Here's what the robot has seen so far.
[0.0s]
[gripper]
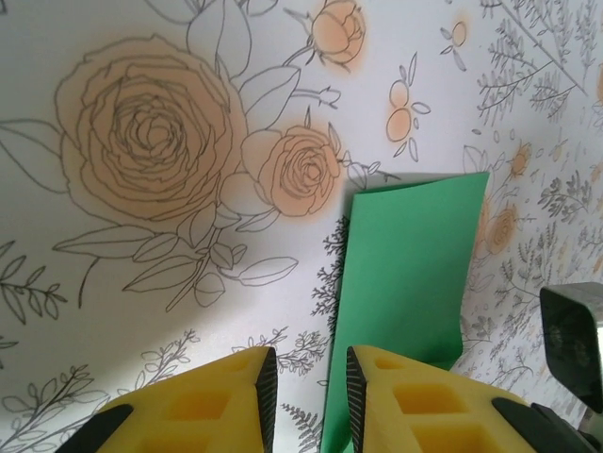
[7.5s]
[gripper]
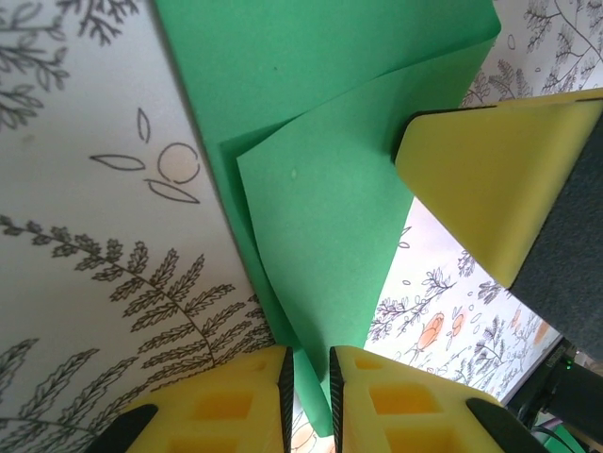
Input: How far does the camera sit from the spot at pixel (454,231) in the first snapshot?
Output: 169 mm
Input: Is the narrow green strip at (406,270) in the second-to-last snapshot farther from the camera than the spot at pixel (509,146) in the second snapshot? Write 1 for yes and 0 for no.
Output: 1
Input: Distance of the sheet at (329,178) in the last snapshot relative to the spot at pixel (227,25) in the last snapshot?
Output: 39 mm
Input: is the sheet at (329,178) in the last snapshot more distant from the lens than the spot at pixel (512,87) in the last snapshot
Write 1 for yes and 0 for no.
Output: 0
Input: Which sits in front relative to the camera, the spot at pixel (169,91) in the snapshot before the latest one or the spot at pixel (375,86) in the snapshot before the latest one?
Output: the spot at pixel (169,91) in the snapshot before the latest one
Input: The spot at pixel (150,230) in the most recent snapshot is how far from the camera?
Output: 64 mm
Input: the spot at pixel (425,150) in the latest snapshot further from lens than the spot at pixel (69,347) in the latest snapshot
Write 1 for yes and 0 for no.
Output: 1
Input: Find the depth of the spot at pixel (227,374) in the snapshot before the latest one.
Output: 74 mm
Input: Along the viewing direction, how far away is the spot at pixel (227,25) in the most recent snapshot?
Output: 60 mm
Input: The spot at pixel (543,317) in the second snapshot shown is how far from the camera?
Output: 69 mm
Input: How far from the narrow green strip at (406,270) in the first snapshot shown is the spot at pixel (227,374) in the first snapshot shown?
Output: 100 mm
